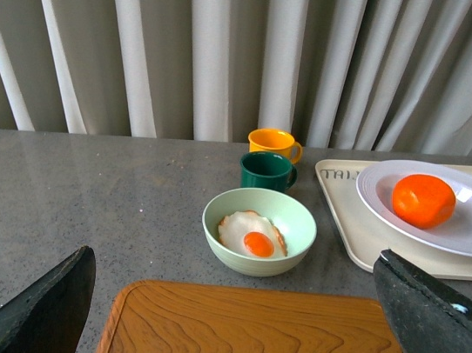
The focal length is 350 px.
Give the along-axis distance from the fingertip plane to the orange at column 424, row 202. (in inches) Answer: 11.7 in
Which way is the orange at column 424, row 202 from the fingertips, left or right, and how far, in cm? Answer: right 28.1 cm
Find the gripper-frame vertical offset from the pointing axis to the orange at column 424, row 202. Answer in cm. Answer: down 17.2 cm
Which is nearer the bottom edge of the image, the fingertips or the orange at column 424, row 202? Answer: the fingertips
